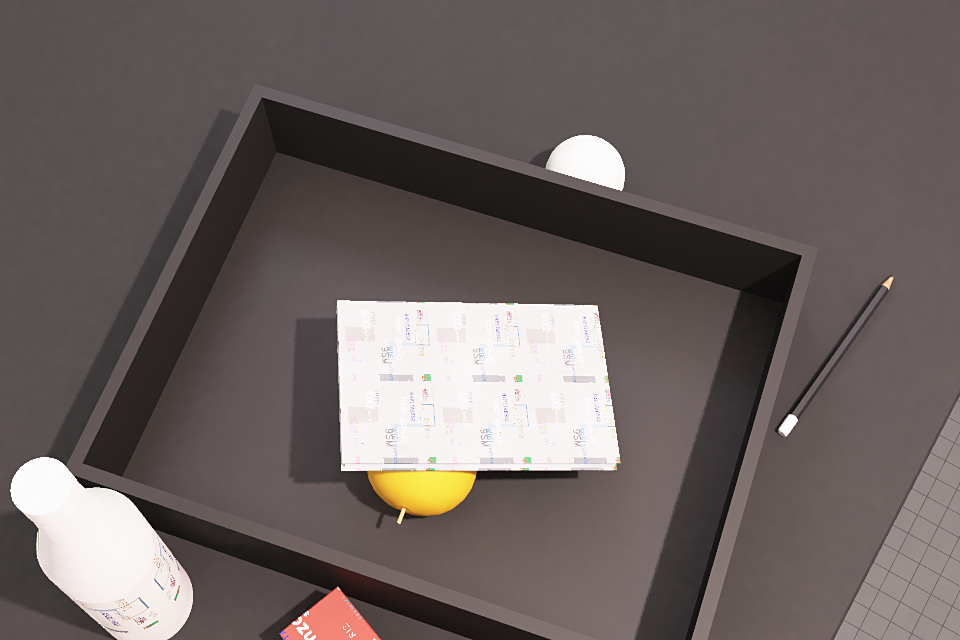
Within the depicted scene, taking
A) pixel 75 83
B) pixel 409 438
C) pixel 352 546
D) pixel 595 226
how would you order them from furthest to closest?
1. pixel 75 83
2. pixel 595 226
3. pixel 352 546
4. pixel 409 438

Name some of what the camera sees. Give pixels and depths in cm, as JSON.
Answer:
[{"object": "bottle", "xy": [103, 553], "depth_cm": 76.7}, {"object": "pencil", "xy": [835, 358], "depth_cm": 97.6}]

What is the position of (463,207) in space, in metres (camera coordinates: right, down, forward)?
(-0.012, -0.081, 1.034)

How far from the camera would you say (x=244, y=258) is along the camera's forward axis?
3.346ft

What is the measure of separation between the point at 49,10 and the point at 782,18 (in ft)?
1.869

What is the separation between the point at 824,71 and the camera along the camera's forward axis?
108.3cm

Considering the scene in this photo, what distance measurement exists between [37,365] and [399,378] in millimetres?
274

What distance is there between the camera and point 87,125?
1073mm

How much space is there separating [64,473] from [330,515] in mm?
256

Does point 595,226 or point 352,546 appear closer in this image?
point 352,546

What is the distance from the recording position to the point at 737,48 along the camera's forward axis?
1.093m

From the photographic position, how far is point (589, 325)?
36.90 inches

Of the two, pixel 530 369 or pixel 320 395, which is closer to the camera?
pixel 530 369

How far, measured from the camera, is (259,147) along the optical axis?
40.08 inches

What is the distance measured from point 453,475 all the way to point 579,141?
26.1 centimetres

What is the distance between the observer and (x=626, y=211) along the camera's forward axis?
0.960 metres

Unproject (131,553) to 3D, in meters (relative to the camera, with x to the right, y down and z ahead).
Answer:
(-0.191, 0.128, 0.784)

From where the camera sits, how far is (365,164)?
40.43 inches
